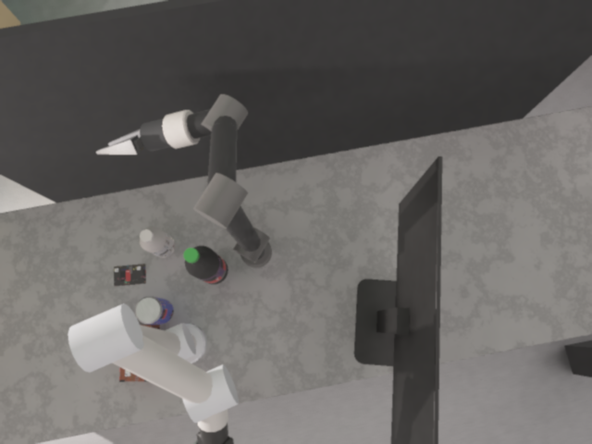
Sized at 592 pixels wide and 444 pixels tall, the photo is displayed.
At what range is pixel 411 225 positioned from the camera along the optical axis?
42.91 inches

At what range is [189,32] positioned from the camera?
1040mm

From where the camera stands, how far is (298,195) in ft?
4.536

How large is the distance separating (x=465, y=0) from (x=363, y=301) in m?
0.757

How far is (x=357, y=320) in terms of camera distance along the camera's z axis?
51.31 inches

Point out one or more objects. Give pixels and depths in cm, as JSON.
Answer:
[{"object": "bottle", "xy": [205, 265], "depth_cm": 112.0}]

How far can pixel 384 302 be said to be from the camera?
1312mm

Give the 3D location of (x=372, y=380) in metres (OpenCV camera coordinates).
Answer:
(0.293, 0.610, 1.919)

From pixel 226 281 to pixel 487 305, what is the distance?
2.280ft

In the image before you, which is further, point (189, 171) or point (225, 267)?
point (189, 171)

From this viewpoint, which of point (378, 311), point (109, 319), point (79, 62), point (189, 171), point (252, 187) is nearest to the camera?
point (109, 319)

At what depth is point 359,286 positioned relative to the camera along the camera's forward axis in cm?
132.1

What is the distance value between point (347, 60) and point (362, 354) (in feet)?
2.481

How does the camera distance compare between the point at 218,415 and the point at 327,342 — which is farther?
the point at 327,342

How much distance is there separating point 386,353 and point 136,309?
25.02 inches

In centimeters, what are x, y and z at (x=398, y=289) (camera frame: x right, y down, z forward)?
(24.2, 16.1, 118.3)

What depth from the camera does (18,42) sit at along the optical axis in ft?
3.174

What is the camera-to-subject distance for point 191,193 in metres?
1.385
